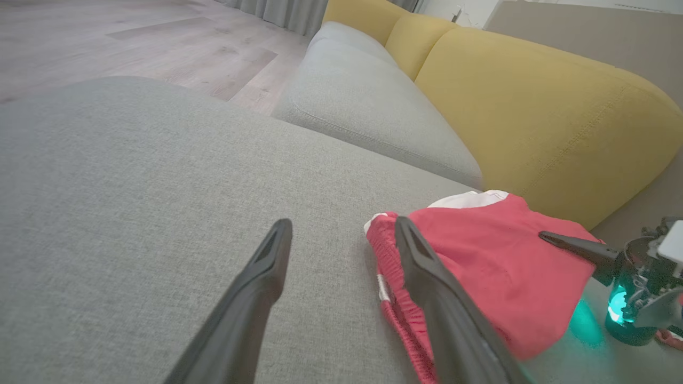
The distance from the camera to the yellow backrest near (533, 106) is 0.649 m.
The distance from the camera to point (445, 285) is 0.073 m.
The distance from the camera to point (97, 268) is 0.148 m.
The distance from the camera to point (581, 33) is 0.906 m.
The distance from the camera to the garment near (491, 256) is 0.241 m.
The distance from the camera to point (76, 319) is 0.128 m.
